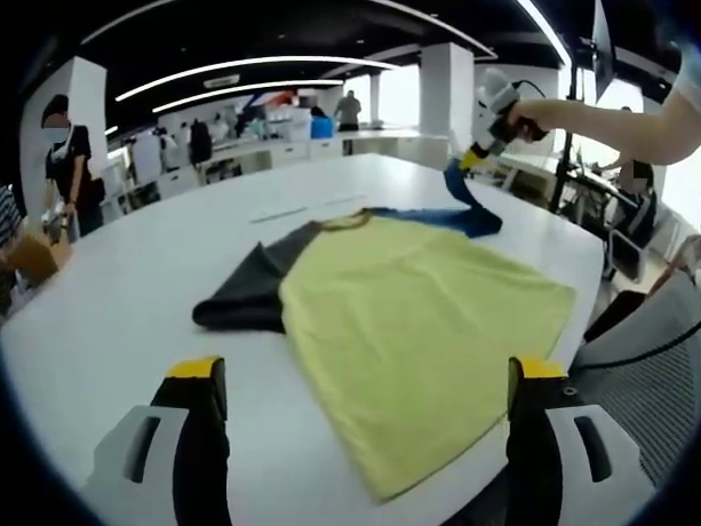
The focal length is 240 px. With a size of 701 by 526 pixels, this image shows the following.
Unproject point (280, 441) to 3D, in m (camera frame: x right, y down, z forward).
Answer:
(-0.059, 0.145, 0.152)

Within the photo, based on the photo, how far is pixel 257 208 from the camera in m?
0.574

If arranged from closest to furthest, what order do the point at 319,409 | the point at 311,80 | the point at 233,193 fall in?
the point at 319,409 < the point at 233,193 < the point at 311,80

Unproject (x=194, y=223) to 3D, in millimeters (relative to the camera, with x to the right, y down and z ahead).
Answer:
(-404, -99, 530)

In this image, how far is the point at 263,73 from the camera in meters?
4.360

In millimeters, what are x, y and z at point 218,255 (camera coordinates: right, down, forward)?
(-236, -12, 390)

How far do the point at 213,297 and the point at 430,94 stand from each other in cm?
458.4

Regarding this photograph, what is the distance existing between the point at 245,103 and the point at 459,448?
6732mm

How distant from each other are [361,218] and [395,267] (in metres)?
0.171

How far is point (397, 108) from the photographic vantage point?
15.588ft

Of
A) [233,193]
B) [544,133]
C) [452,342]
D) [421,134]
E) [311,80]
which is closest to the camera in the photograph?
[452,342]

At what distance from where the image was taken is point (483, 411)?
0.514 feet

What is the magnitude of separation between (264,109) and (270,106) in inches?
6.17

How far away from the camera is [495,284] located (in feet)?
0.948

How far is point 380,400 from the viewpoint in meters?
0.180

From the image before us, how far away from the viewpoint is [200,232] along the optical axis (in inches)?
18.81

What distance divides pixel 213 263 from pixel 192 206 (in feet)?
1.441

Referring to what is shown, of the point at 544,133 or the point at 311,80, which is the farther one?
the point at 311,80

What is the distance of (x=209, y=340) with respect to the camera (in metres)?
0.237

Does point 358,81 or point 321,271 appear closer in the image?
point 321,271

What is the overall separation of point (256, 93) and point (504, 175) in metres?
5.949

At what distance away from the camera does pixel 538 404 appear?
0.055 meters

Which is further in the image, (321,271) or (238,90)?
(238,90)
